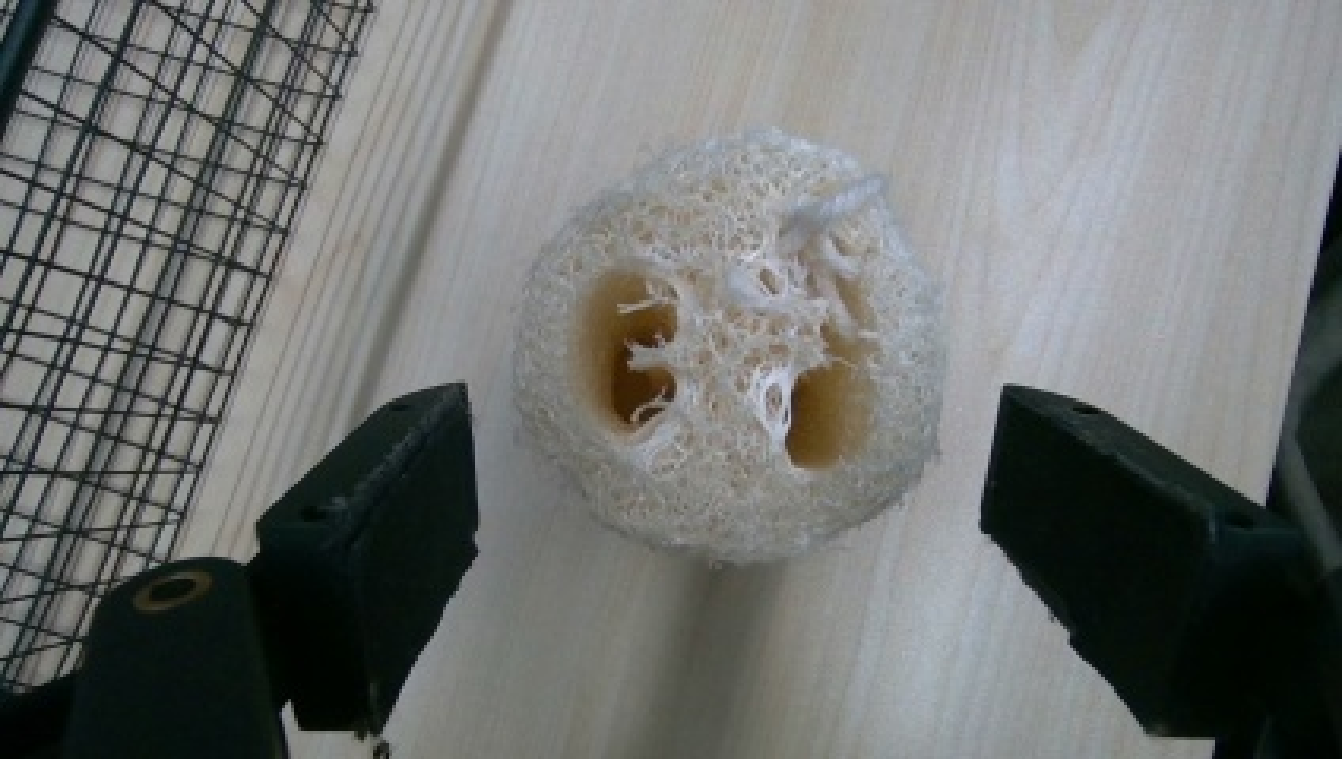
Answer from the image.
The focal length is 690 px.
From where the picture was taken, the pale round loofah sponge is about 0.097 m away.
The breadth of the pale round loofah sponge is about 0.057 m.
